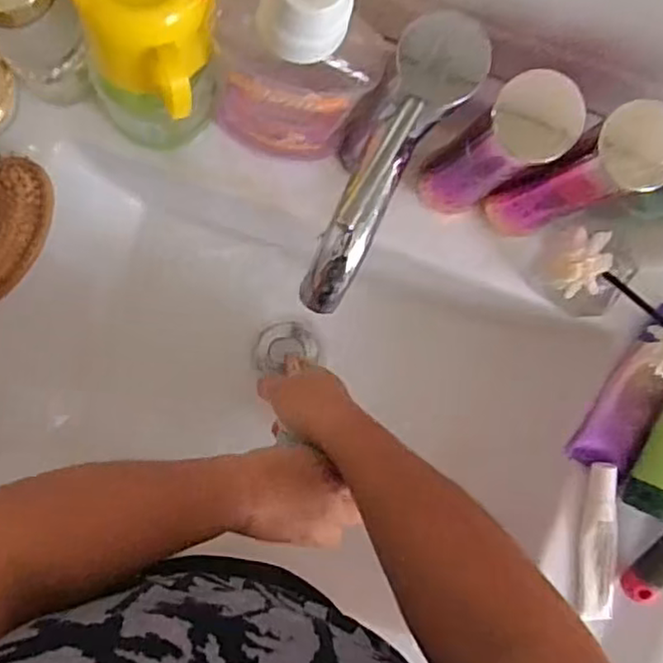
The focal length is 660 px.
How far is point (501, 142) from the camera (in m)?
0.39
